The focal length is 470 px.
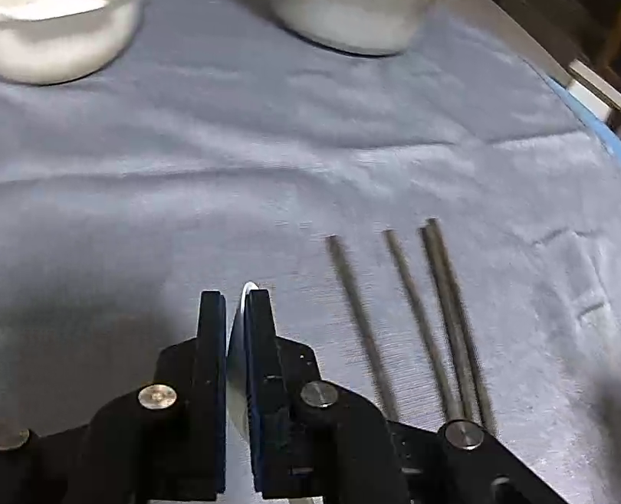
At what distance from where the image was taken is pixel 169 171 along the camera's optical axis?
294 millimetres

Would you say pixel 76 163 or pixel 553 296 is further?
pixel 553 296

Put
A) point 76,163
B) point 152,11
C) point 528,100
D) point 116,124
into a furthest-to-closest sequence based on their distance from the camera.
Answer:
point 528,100 > point 152,11 > point 116,124 > point 76,163

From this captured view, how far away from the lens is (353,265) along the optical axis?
28.9 cm

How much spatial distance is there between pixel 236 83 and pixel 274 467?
350 millimetres

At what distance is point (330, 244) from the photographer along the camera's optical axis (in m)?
0.293

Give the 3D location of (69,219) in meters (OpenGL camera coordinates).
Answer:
(-0.142, 0.017, -0.252)

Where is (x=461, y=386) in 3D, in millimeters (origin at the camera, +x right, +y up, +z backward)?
(89, -79, -257)

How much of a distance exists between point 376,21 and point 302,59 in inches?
3.32

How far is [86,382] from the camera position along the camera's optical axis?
0.204 meters

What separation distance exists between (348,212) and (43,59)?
0.254 metres

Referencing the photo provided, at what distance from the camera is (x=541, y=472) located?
0.771ft

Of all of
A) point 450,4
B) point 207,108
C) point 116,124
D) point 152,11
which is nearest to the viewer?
point 116,124

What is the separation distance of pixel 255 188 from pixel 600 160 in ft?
1.328

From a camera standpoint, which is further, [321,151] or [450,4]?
[450,4]

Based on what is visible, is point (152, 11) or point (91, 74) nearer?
point (91, 74)

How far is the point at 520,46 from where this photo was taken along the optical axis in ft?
7.243

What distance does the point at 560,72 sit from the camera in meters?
2.140

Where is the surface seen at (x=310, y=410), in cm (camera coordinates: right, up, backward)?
(0.1, -2.7, -7.8)

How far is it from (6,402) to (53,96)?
23.8 centimetres

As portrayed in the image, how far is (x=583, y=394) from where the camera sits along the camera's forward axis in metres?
0.272

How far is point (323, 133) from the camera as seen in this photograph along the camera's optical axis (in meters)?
0.356

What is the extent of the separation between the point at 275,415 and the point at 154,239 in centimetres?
20.5
